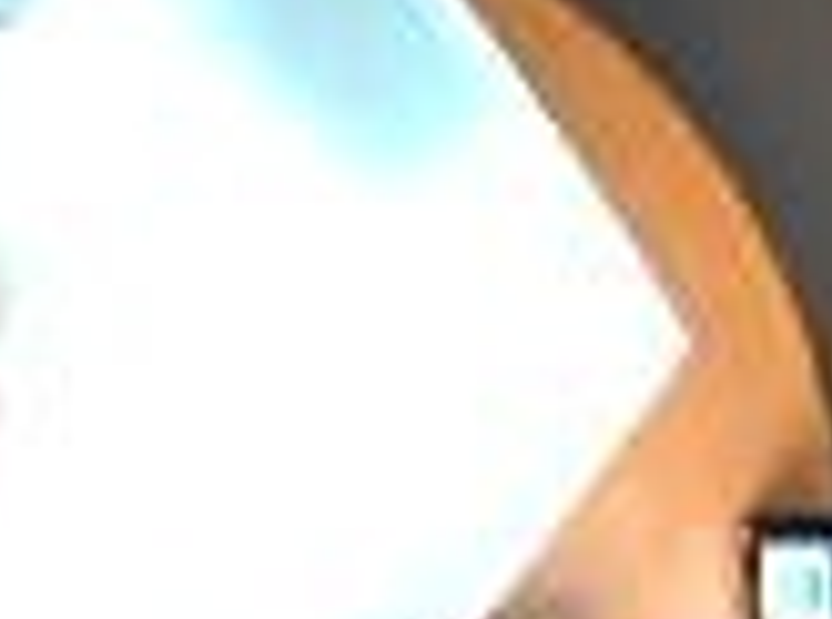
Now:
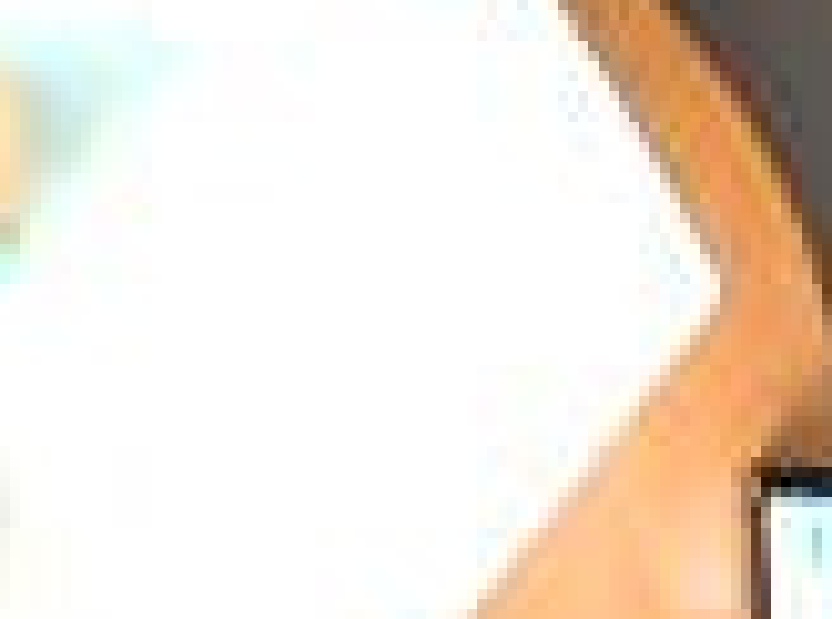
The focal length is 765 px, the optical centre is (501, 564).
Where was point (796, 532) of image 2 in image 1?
[790, 579]
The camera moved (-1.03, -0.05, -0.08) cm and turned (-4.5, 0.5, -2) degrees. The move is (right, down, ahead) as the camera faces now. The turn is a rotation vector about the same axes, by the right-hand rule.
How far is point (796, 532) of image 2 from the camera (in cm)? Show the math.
Match in image 1: (790, 579)
Lens distortion: too large to triangulate
Depth by eye ≈ 49.2 cm
